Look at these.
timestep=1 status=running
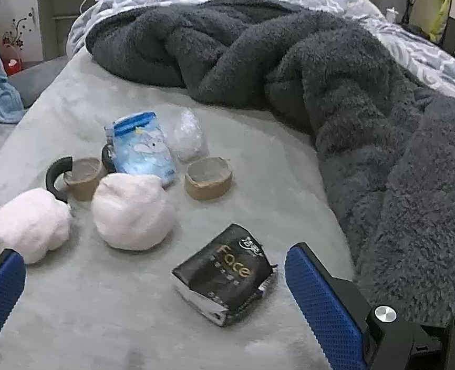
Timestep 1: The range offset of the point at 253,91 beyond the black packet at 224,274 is 232 mm.
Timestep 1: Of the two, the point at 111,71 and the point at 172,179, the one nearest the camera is the point at 172,179.
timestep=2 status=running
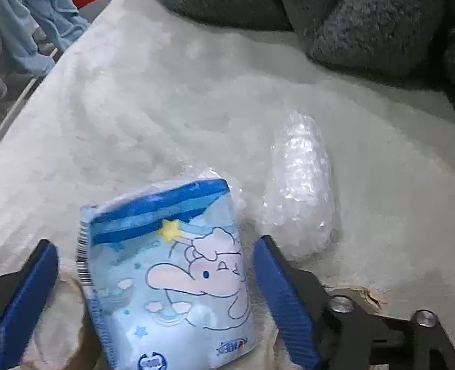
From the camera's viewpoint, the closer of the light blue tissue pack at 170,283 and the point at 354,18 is the light blue tissue pack at 170,283.
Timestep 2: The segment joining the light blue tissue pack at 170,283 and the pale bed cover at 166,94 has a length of 153 mm.
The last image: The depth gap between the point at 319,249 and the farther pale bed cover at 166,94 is 87 mm.
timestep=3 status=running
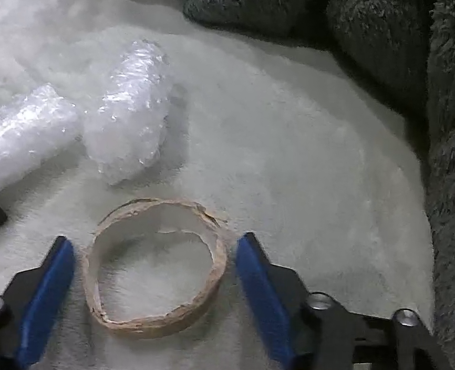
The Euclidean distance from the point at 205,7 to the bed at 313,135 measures 130 mm.
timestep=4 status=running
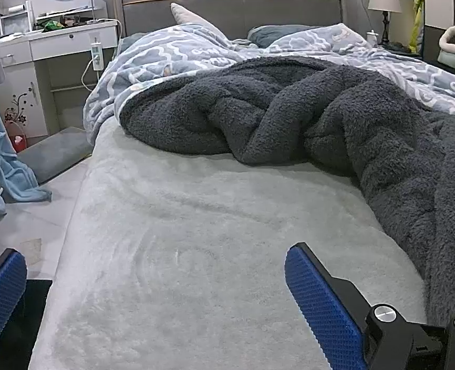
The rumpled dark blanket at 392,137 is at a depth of 396 mm.
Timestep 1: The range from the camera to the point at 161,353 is 187 mm.
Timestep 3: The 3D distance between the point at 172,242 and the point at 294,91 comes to 123 mm.
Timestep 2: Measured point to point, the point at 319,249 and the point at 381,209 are 50 mm apart.
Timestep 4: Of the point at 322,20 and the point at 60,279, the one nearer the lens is the point at 60,279.
